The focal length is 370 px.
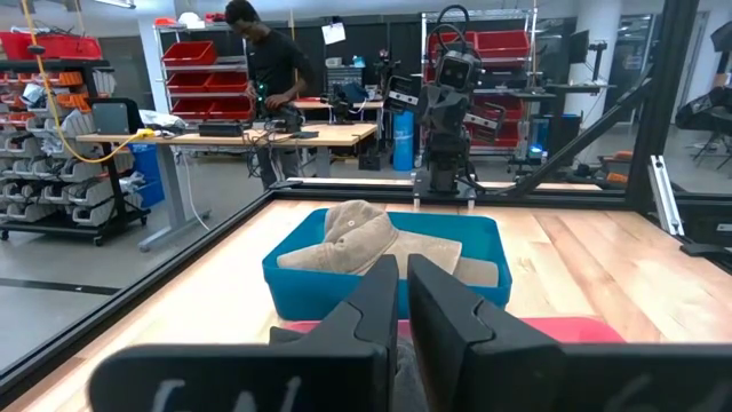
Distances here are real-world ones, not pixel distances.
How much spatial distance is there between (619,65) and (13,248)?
6.16 m

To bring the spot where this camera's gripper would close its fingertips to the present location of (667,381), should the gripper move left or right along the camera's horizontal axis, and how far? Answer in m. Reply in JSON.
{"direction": "right", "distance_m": 0.018}

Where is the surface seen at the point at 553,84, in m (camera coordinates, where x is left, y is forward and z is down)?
(-2.103, 4.203, -1.430)

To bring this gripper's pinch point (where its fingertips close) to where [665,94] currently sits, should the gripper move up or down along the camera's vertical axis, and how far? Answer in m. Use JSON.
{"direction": "up", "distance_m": 0.221}

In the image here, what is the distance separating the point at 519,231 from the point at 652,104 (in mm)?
340

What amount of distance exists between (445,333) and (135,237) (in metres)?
3.66

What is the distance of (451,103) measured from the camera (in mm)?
531

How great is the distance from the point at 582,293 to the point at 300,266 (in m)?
0.34

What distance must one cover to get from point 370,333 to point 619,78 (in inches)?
207.65

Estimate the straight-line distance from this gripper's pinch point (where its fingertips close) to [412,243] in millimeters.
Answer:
312

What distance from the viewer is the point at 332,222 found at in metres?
0.51

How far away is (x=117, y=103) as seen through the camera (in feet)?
7.71

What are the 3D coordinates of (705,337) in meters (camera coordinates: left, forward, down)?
(-0.339, 0.370, 0.129)

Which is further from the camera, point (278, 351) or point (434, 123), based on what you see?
point (434, 123)

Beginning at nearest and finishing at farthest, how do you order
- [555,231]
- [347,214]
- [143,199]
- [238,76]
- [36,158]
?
[347,214], [555,231], [36,158], [143,199], [238,76]

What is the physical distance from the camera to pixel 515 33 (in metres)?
4.44

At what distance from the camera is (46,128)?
8.286 ft

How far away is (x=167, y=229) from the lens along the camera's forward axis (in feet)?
10.01

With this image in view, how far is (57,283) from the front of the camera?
7.964ft

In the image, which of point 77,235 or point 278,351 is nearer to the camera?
point 278,351

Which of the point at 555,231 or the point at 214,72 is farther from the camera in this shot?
the point at 214,72

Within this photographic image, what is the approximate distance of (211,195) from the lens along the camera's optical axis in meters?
3.67

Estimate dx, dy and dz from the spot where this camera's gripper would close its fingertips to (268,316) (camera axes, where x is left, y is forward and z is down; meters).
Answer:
(0.125, 0.311, 0.103)

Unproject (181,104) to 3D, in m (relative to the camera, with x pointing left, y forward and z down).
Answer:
(2.258, 4.424, -1.257)

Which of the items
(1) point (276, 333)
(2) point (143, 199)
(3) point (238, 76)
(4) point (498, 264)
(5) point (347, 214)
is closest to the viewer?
(1) point (276, 333)

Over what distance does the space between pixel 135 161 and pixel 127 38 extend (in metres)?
2.23

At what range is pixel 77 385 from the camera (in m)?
0.33
